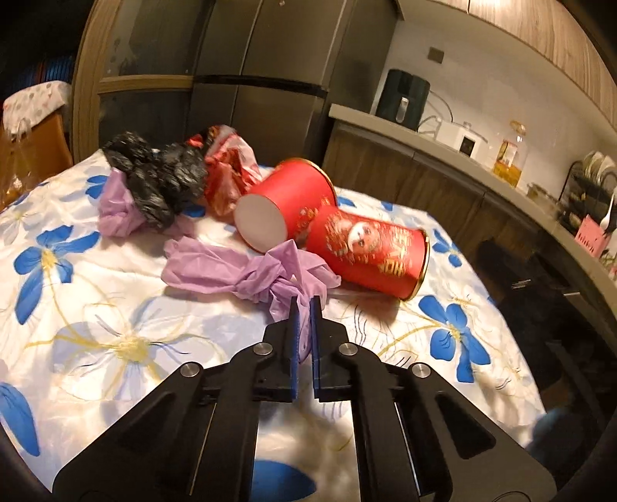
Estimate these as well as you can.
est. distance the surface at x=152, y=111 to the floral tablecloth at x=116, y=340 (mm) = 1201
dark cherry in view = 0.
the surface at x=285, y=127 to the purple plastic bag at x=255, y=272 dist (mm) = 764
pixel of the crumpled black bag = x=162, y=178
